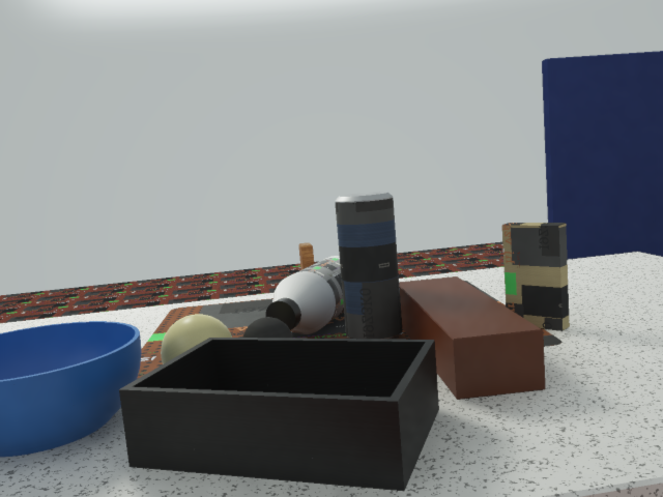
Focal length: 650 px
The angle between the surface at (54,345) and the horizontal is 82 deg.
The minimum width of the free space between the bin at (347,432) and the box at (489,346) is 1.9 cm.
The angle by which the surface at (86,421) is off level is 53 deg.
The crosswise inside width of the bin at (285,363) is 9.7 cm.
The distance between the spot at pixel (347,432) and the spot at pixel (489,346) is 14.6 cm.
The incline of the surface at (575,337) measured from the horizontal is 0 deg.
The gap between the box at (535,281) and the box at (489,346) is 3.3 cm.
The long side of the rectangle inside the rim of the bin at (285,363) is 15.4 cm.
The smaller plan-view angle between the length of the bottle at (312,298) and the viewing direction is 21 deg.
